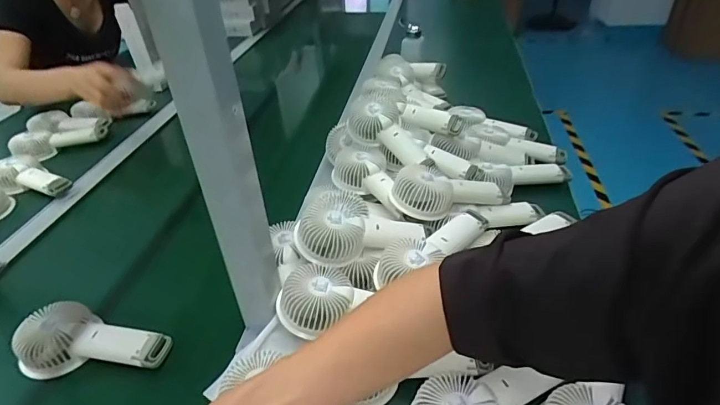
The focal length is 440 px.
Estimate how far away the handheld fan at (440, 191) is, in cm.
64.3
